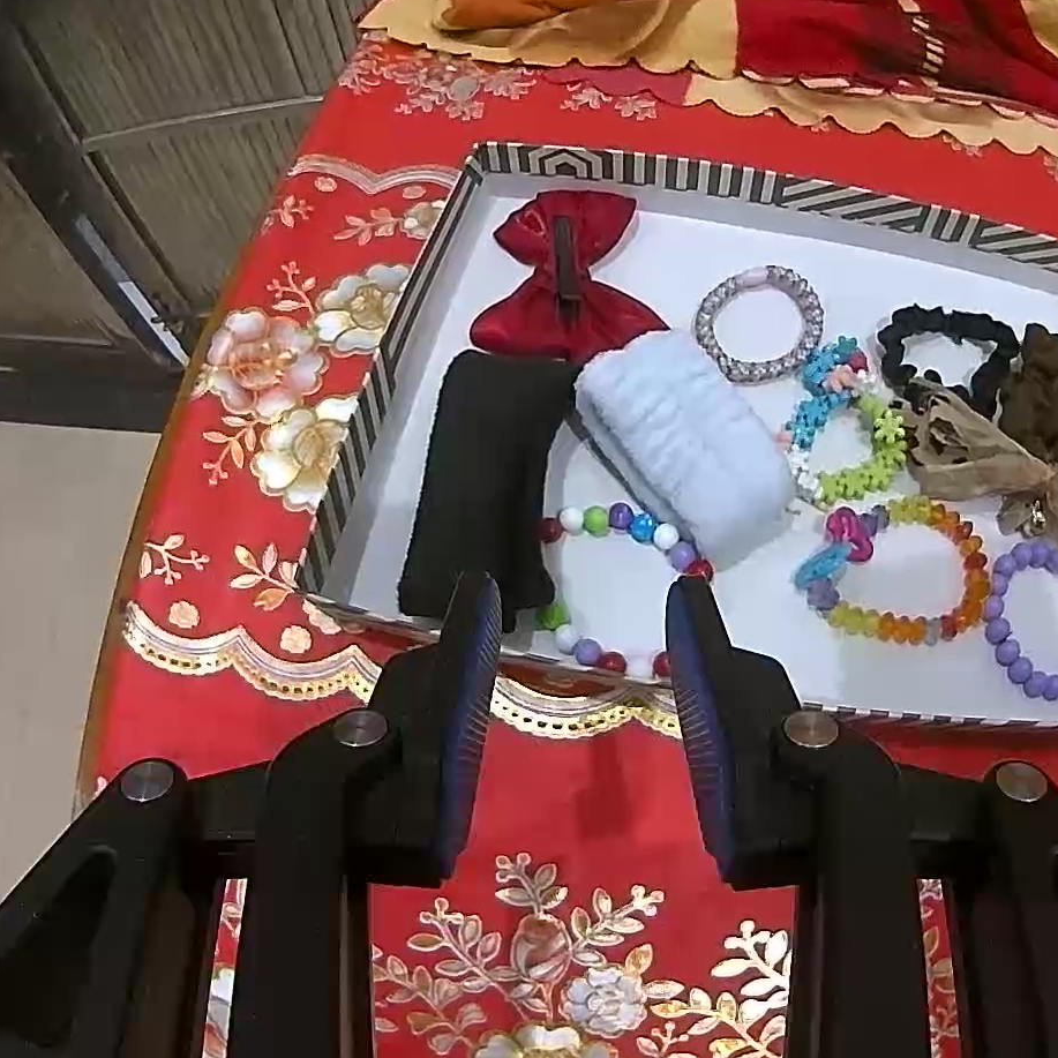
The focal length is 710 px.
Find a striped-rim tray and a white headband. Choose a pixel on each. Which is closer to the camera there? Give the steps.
Striped-rim tray: at (802, 192), depth ≈ 30.7 cm
White headband: at (687, 448), depth ≈ 24.0 cm
Depths: 24.0 < 30.7
Answer: white headband
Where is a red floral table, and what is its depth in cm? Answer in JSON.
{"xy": [612, 991], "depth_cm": 18.3}
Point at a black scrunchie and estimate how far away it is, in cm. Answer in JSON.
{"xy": [946, 357], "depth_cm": 29.3}
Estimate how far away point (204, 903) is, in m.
0.06
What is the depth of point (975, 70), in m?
0.39
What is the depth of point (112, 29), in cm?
66.3
